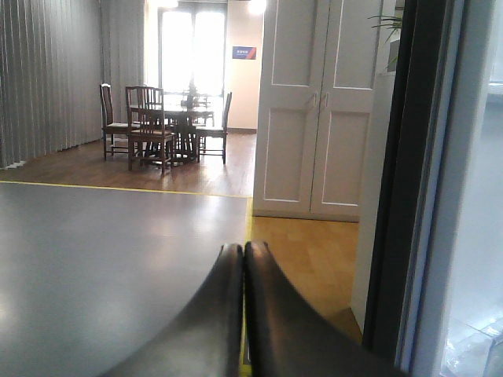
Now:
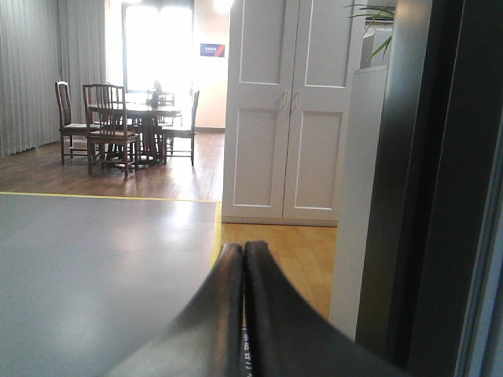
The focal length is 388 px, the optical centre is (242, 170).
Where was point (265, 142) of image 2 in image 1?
[294, 141]
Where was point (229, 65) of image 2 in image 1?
[262, 68]
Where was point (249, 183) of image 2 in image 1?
[279, 179]
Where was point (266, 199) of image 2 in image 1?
[294, 194]
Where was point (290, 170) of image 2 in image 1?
[318, 168]
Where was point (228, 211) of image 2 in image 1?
[259, 205]
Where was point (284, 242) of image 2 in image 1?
[311, 234]
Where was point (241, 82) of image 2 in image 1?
[273, 84]
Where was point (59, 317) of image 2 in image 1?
[112, 289]
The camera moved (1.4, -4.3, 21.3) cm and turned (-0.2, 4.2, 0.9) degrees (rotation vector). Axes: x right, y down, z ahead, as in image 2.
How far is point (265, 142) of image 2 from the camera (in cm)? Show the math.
In image 1: (294, 141)
Lens distortion: small
Without the rotation = (294, 141) rotated by (0.2, -4.2, -0.9) degrees = (265, 139)
Parallax in y = 139 − 142 = -3 px, too small to triangulate
Depth by eye ≈ 310.2 cm
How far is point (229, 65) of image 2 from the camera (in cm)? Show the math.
In image 1: (262, 68)
Lens distortion: small
Without the rotation = (262, 68) rotated by (0.2, -4.2, -0.9) degrees = (232, 67)
Parallax in x = 232 − 229 = 3 px, too small to triangulate
Depth by eye ≈ 286.4 cm
